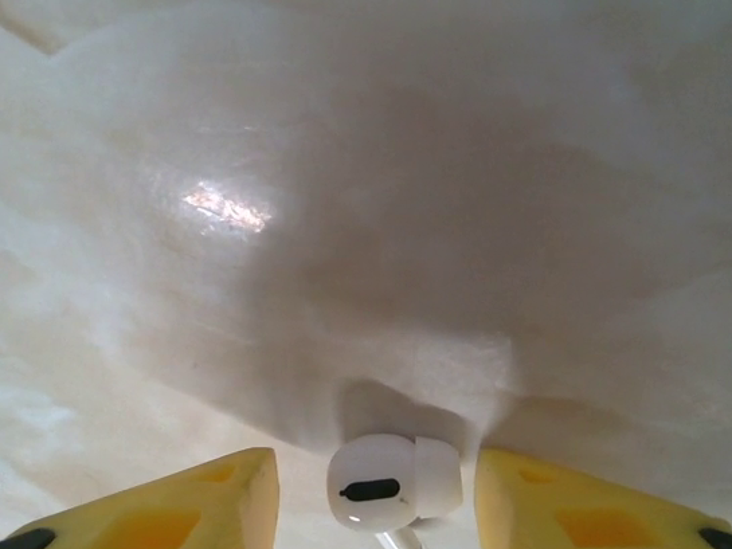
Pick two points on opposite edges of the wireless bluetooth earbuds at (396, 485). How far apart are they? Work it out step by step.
Actual span: about 2.0 cm
Edge pixels: (343, 447), (439, 516)
Span in the image = sqrt((439 - 343)^2 + (516 - 447)^2) = 118 px
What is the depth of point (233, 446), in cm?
10.3
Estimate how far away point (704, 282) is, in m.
0.067
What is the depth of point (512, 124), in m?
0.062
